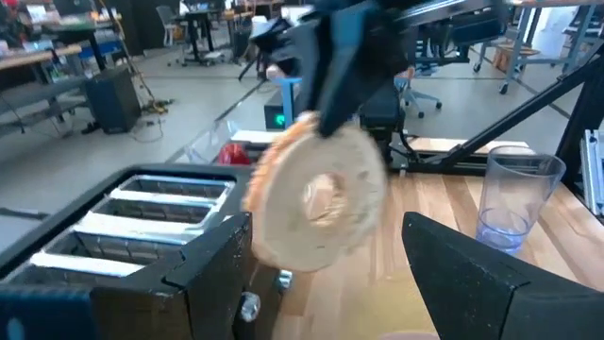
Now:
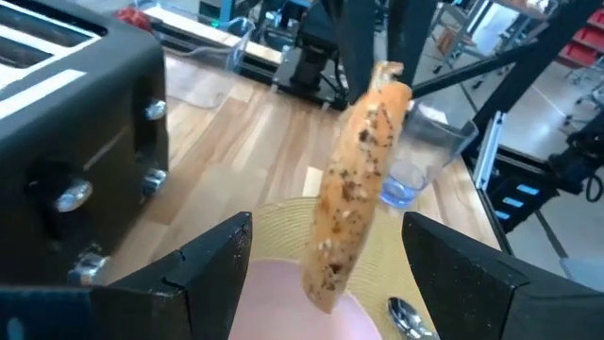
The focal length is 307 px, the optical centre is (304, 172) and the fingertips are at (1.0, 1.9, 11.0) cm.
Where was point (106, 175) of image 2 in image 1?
[259, 285]
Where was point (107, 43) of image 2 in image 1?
[240, 188]
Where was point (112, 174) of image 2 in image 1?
[262, 283]
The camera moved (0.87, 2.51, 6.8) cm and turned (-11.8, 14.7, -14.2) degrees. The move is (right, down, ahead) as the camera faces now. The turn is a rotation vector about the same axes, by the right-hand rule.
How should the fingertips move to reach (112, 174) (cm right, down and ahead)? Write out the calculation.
Same point in image 1: (262, 283)
Lens distortion: small
Corrected for the turn = (262, 283) rotated by (11.8, -14.7, 14.2) degrees = (162, 198)
Parallax in x = 162 - 112 = 50 px
Pixels from centre = 162 - 304 = -142 px
Depth = (focal length × move right - pixels from centre × move ahead) / parallax = (307 × 0.87 - (-142) × 6.8) / 50 = (267.09 - (-965.6)) / 50 = 1232.69 / 50 = 24.7 cm
Right of the camera = (x - centre x) × depth / focal length = (112 - 304) × 24.7 / 307 = -15.4 cm
Down from the camera = (y - centre y) × depth / focal length = (174 - 172) × 24.7 / 307 = 0.2 cm
From the fingertips = (right, down, depth) - fingertips = (-15.4, 0.2, 24.7) - (1.0, 1.9, 11.0) = (-16.4, -1.7, 13.7) cm
If I closed now, would that point be between the fingertips? no
